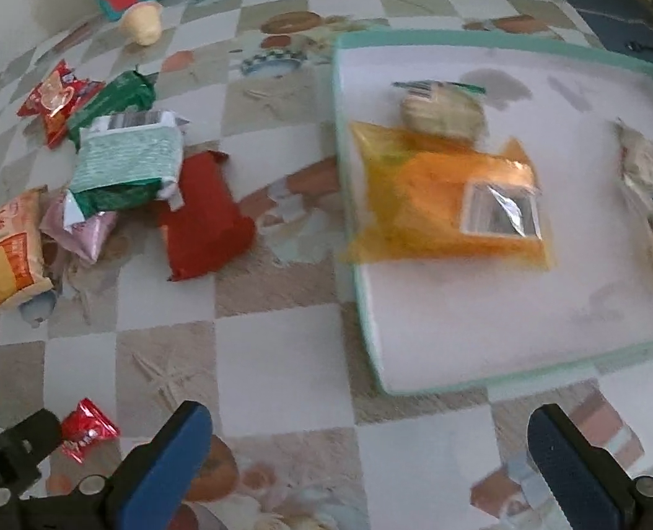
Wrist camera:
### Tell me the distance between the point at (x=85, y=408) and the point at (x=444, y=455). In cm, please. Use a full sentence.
The point at (x=85, y=408) and the point at (x=444, y=455) sit about 18.6 cm from each other.

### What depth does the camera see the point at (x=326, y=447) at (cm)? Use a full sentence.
The z-distance from the camera to the point at (x=326, y=447) is 16.5 cm.

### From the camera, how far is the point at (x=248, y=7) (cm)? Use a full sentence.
The point at (x=248, y=7) appears at a camera distance of 30.9 cm.

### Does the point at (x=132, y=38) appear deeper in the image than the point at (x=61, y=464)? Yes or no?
yes

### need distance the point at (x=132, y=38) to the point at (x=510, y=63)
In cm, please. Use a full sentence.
The direct distance between the point at (x=132, y=38) and the point at (x=510, y=63) works out to 34.8 cm.

